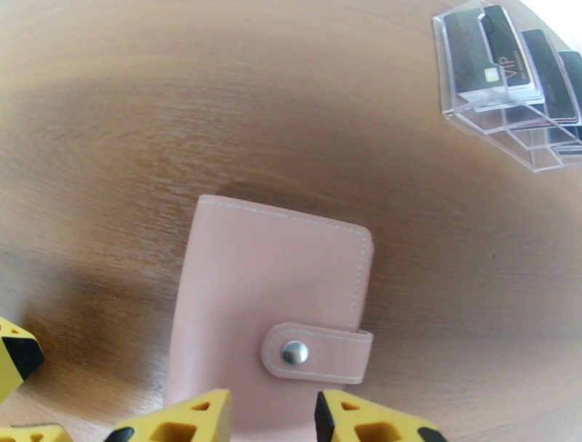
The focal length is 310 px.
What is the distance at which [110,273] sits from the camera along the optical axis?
126 millimetres

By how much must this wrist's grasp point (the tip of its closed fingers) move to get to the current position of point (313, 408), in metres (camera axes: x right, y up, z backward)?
(0.009, -0.023, -0.028)

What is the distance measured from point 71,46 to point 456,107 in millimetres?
257

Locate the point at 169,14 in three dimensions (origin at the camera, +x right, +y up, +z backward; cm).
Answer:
(-7.4, 14.5, -14.1)

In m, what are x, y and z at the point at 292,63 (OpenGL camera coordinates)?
(0.003, 0.096, -0.146)

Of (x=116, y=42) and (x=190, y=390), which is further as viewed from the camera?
(x=116, y=42)

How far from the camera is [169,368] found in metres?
0.117

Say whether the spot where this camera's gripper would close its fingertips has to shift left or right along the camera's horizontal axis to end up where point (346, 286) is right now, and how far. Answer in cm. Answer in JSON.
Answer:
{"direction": "right", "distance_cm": 2.2}

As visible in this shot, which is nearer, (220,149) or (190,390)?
(190,390)

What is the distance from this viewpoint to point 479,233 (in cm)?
15.0

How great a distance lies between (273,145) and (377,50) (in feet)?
0.315

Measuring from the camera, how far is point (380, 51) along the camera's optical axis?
0.153 metres

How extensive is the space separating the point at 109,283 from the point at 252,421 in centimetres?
9.0

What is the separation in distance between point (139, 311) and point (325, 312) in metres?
0.083

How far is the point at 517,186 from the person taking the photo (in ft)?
0.522

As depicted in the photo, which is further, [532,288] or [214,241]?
[532,288]

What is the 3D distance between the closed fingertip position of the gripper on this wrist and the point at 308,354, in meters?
0.027

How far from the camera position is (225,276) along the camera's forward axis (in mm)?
118

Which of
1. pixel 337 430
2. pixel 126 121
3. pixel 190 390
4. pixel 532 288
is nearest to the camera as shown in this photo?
pixel 337 430

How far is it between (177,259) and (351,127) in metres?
0.106

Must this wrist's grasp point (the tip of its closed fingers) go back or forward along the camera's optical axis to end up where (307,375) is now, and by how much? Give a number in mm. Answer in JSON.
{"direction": "forward", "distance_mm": 26}

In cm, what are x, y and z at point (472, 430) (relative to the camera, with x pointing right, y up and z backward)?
(12.1, -12.3, -13.9)

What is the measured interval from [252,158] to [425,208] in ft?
0.297

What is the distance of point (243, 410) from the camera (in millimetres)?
111

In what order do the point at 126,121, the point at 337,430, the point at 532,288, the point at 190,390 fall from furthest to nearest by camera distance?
the point at 532,288, the point at 126,121, the point at 190,390, the point at 337,430

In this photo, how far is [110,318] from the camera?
12.4 centimetres

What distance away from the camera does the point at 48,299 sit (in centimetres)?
12.0
